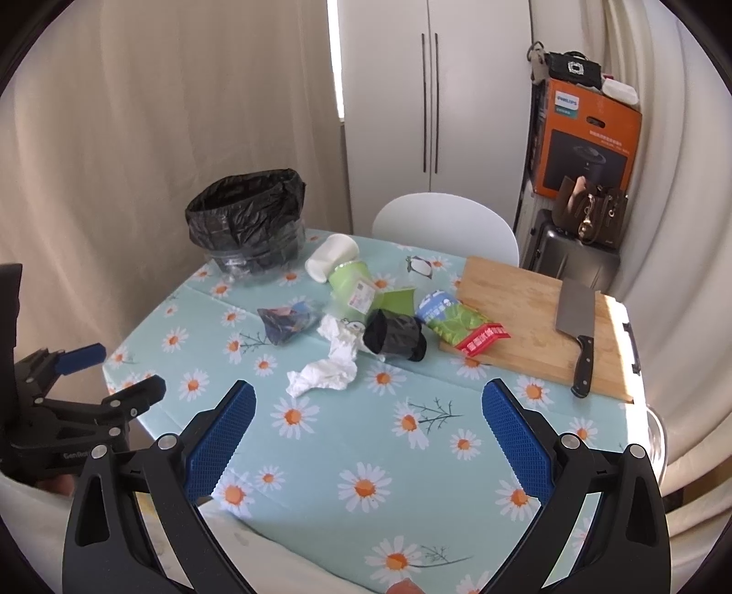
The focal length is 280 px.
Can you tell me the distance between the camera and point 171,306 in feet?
1.71

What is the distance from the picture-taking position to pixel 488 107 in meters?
1.01

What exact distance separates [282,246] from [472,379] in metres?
0.40

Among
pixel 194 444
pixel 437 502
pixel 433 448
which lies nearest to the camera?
pixel 194 444

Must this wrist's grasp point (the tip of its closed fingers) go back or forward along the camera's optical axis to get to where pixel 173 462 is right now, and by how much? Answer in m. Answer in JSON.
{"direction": "back", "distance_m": 0.072}

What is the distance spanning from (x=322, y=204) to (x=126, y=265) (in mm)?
1019

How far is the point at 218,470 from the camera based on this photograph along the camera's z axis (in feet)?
0.24

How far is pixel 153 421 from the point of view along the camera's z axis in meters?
0.32

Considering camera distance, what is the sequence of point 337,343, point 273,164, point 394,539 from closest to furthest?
1. point 394,539
2. point 337,343
3. point 273,164

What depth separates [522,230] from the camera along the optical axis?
124.3 cm

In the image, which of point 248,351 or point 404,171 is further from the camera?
point 404,171

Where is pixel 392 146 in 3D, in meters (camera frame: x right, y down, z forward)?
(0.148, -0.857, 1.356)

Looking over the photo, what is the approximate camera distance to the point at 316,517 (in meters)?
0.24

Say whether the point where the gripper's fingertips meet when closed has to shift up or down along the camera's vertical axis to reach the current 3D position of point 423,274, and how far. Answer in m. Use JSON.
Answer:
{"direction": "up", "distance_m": 0.095}

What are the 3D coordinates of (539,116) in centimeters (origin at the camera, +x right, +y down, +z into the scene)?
(79.8, -86.2, 89.0)

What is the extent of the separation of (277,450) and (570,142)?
130.1 centimetres

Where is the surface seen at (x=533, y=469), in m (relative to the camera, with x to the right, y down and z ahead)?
(0.052, 0.051, 0.064)

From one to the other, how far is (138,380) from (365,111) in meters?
1.54

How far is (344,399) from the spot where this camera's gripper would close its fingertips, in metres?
0.25

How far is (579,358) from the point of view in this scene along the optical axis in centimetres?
33.0

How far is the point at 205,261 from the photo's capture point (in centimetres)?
83.3

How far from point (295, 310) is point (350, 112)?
53.81 inches

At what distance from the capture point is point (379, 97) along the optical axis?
1.19m

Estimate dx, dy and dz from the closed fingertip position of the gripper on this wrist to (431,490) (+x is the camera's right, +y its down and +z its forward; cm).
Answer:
(7.4, 17.3, 13.1)

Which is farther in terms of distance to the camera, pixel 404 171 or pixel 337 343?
pixel 404 171

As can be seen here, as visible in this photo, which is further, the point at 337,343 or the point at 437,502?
the point at 337,343

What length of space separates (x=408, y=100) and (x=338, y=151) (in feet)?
1.62
